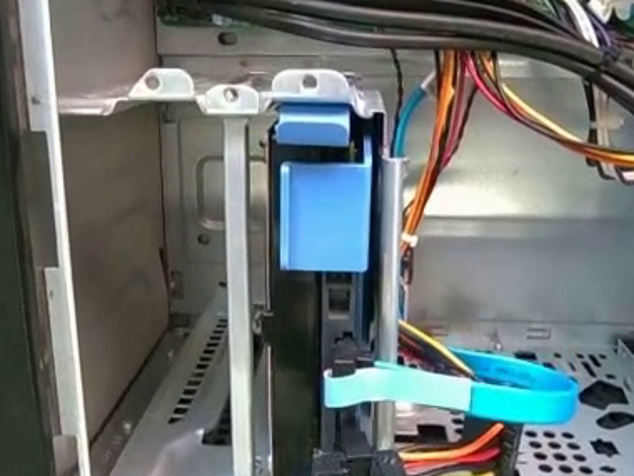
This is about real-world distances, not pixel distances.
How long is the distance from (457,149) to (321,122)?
17.4cm

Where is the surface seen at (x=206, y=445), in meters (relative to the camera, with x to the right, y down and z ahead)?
(-0.036, 0.068, 0.220)

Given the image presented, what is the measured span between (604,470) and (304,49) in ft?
0.67

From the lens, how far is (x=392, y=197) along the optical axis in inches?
6.50

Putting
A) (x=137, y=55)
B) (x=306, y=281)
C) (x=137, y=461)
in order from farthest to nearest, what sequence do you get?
1. (x=137, y=55)
2. (x=137, y=461)
3. (x=306, y=281)

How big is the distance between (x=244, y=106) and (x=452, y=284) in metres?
0.20

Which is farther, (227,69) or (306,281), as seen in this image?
(227,69)

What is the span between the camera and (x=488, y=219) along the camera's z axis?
316mm

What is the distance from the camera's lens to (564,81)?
11.52 inches

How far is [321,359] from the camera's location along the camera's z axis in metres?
0.17

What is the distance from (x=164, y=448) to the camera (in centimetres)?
21.5

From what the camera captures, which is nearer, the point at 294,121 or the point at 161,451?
the point at 294,121

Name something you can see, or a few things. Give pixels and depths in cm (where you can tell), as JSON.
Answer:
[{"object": "disk", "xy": [321, 296], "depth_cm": 16.8}, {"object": "blue data cable", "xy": [467, 384]}]

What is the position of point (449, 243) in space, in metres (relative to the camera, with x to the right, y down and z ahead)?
(0.064, 0.002, 0.321)

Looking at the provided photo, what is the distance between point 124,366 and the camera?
9.90 inches

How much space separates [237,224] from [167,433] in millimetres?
95

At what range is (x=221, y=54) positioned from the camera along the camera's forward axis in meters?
0.29

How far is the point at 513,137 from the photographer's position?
0.30m
